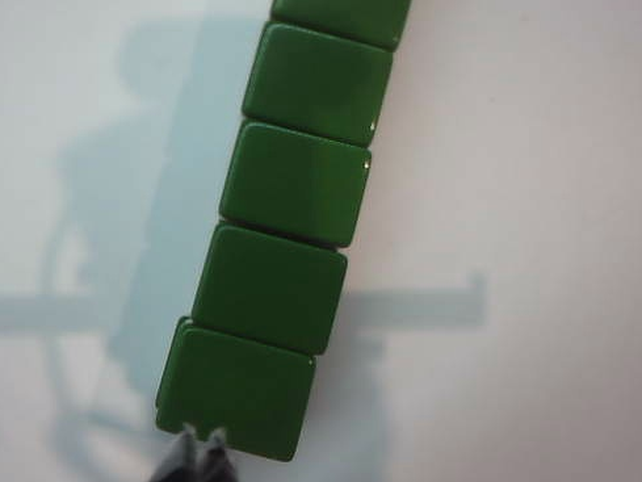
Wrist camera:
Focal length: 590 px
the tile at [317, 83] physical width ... 4.3 centimetres
